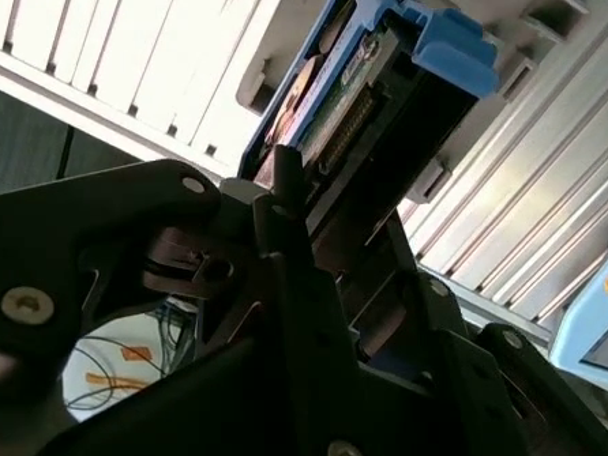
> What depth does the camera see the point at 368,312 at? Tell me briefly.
Depth: 5.2 inches.
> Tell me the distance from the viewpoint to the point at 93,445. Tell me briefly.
Looks like 2.3 inches.
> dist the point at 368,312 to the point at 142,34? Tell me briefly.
Around 16.0 inches.
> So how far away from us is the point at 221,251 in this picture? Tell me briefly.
Estimated at 4.3 inches.
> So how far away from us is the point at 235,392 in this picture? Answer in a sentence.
The camera is 3.0 inches from the point at 235,392.
